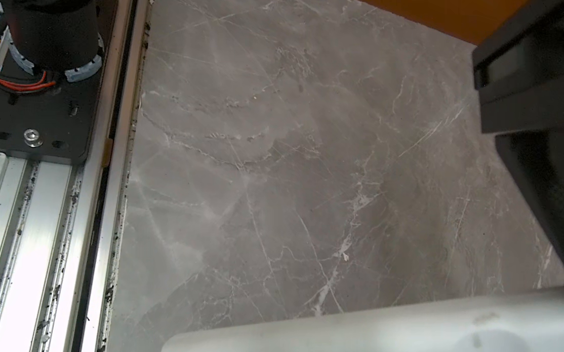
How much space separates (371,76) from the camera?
47.7 cm

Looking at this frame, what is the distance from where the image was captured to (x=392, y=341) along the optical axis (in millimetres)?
91

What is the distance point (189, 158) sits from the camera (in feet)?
1.002

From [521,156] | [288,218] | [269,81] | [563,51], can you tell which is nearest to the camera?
[563,51]

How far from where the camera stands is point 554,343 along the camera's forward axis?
0.080 metres

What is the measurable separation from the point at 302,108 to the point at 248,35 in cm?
10.7

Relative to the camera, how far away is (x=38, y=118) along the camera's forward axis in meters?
0.263

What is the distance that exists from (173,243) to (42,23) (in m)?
0.172

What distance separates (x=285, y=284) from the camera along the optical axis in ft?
0.925

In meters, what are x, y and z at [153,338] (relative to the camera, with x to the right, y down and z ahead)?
(-0.089, 0.106, 0.224)

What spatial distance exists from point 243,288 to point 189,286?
43mm

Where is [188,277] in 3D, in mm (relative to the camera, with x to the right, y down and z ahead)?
(-72, 74, 254)

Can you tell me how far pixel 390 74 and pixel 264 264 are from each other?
0.337 m

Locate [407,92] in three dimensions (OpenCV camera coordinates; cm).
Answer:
(17.3, -10.7, 49.4)

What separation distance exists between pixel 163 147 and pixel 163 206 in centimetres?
5.3

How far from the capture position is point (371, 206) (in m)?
0.363

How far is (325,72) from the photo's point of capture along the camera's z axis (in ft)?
1.452

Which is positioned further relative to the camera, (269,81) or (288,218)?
(269,81)

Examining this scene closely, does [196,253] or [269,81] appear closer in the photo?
[196,253]

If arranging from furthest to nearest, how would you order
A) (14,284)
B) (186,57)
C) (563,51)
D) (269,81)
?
1. (269,81)
2. (186,57)
3. (14,284)
4. (563,51)

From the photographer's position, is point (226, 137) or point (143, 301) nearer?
point (143, 301)

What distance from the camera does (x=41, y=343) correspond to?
0.664ft

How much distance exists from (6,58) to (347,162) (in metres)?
0.319
